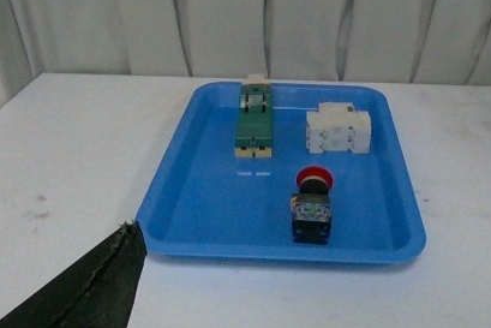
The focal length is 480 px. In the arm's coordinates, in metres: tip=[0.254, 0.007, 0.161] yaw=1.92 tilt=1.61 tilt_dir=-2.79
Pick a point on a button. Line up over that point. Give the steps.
Button: pixel (312, 206)
Where the gripper would land: below the picture
Error right in the picture ≈ 0.021 m
Error up in the picture ≈ 0.282 m
Picture right, in the arm's axes = (cos(yaw), sin(yaw)) = (cos(1.92), sin(1.92)) = (-0.342, 0.940)
Picture up, in the arm's axes = (-sin(yaw), cos(yaw)) = (-0.940, -0.342)
Move = error right × picture right + error up × picture up = 0.021 × (-0.342, 0.940) + 0.282 × (-0.940, -0.342) = (-0.272, -0.077) m
New position = tip + move = (0.254, 0.007) + (-0.272, -0.077) = (-0.018, -0.070) m
Length of the move = √((-0.272)² + (-0.077)²) = 0.283 m
Lined up already (within 0.02 m)? 0.283 ≥ 0.02, so no
